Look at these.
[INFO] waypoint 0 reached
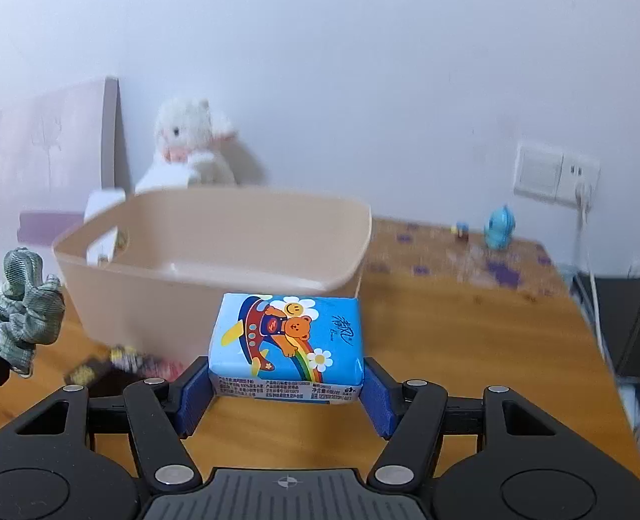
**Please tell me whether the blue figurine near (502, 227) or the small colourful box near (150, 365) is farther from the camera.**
The blue figurine

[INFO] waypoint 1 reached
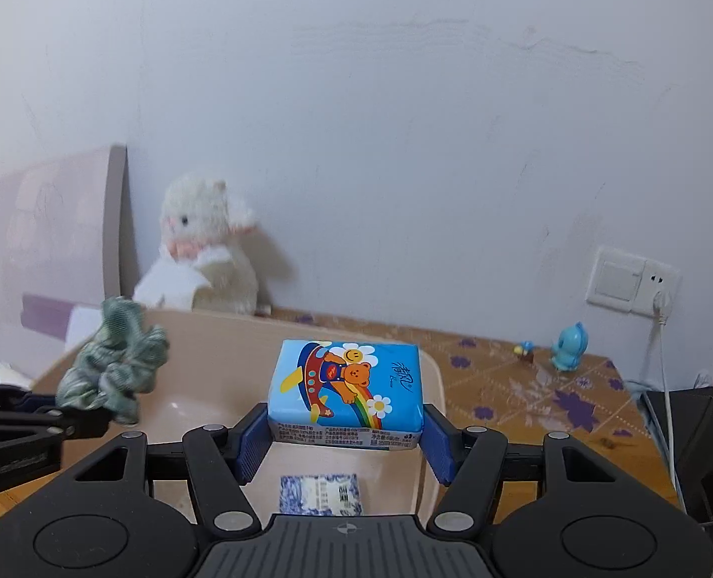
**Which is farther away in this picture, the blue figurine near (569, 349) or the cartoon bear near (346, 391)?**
The blue figurine

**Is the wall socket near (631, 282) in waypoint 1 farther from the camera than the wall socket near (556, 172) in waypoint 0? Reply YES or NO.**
NO

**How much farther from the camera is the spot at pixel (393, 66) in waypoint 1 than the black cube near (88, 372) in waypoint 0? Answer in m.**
0.169 m

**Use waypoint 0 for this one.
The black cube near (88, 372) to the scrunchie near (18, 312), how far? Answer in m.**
0.132 m

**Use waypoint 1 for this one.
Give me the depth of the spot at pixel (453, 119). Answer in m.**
0.454 m

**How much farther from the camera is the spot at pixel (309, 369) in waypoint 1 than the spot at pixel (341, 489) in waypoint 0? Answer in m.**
0.087 m

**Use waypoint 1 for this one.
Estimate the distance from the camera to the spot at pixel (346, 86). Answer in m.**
0.465 m

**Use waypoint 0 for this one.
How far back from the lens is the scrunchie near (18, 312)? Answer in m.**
0.164 m

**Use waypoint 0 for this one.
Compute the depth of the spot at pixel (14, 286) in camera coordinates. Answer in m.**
0.167 m

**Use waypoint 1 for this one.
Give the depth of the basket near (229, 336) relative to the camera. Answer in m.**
0.326 m

